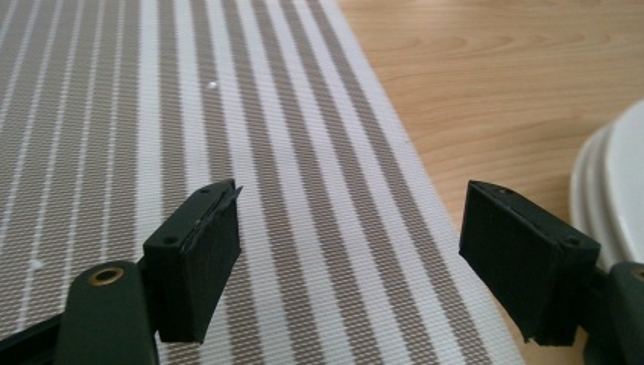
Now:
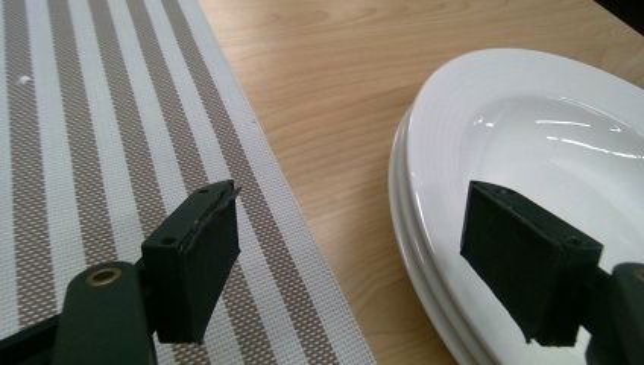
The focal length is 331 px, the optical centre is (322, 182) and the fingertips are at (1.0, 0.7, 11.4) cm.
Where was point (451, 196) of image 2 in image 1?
out of view
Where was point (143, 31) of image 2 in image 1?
[300, 42]
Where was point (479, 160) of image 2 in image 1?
out of view
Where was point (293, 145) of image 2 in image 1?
[446, 169]
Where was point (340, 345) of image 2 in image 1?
out of view
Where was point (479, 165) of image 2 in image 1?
out of view
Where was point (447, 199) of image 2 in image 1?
out of view
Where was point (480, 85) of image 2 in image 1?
out of view
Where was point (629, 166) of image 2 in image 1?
out of view
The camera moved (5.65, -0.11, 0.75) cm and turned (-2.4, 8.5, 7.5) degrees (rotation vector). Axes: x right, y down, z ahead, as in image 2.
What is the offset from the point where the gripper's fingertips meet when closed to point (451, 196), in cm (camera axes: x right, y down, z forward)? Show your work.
In image 1: out of view, so can't triangulate
Estimated depth ≈ 13.1 cm
Right of the camera = (x - centre x) × depth / focal length = (451 - 322) × 13.1 / 331 = 5.1 cm
Down from the camera = (y - centre y) × depth / focal length = (196 - 182) × 13.1 / 331 = 0.6 cm
From the fingertips = (right, down, depth) - fingertips = (5.1, 0.6, 13.1) - (1.0, 0.7, 11.4) = (4.1, -0.1, 1.7) cm
Is that point where the fingertips would close? no
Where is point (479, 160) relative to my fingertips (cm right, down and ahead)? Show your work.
In image 1: out of view, so can't triangulate
Estimated depth ≈ 17.3 cm
Right of the camera = (x - centre x) × depth / focal length = (479 - 322) × 17.3 / 331 = 8.2 cm
Down from the camera = (y - centre y) × depth / focal length = (160 - 182) × 17.3 / 331 = -1.1 cm
From the fingertips = (right, down, depth) - fingertips = (8.2, -1.1, 17.3) - (1.0, 0.7, 11.4) = (7.2, -1.8, 5.9) cm
Is that point where the fingertips would close? no
